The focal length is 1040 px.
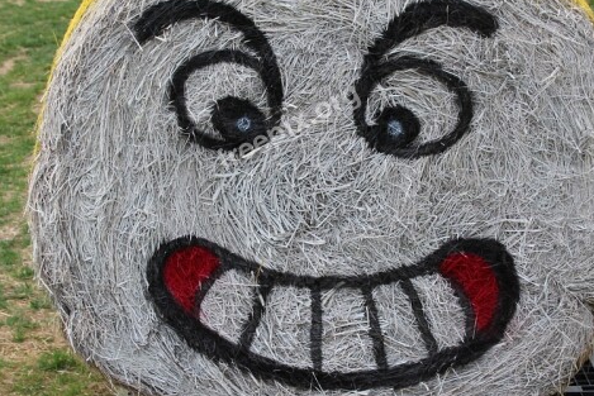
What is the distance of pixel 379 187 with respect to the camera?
139 inches

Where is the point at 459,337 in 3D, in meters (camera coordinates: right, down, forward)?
(0.56, 0.48, 3.60)

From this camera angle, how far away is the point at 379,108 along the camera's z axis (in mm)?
3494

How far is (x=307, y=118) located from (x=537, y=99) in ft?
2.56

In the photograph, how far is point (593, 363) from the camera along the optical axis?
417cm

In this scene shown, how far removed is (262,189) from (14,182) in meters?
3.88

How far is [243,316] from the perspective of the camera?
3.61 m

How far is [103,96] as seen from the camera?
3.54 m

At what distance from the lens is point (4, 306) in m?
5.26

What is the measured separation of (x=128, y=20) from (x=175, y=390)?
129 cm

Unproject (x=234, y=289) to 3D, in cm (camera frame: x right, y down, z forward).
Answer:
(-21, 32, 361)

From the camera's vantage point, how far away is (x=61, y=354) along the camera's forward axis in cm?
476

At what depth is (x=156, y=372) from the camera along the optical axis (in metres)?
3.67

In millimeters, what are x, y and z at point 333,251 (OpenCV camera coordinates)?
(126, 182, 3554)

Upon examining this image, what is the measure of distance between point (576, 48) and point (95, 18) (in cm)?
165

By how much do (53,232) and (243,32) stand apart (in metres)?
0.97

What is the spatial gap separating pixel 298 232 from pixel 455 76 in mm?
750

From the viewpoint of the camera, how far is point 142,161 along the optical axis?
3544 mm
